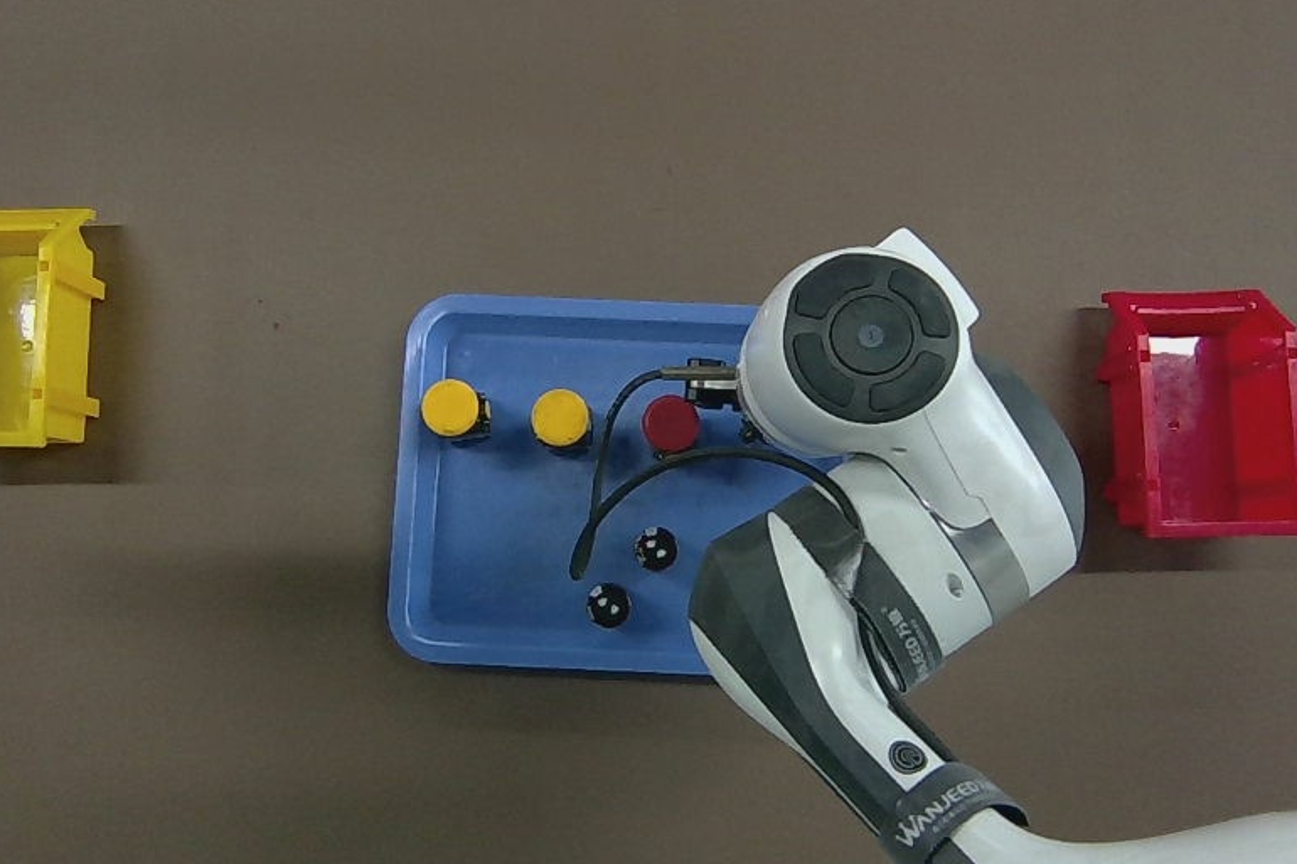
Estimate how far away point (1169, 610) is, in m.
0.841
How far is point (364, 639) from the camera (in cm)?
84.1
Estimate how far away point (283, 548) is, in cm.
84.8
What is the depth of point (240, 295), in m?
0.874
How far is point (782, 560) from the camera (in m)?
0.485
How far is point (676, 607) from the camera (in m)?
0.839
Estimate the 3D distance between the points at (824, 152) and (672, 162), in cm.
11.6
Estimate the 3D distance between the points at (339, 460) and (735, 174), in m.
0.367
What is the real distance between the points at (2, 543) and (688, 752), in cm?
52.4
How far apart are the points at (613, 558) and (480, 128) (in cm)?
34.3
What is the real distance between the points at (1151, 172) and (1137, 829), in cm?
48.5
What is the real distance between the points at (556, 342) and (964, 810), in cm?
51.9
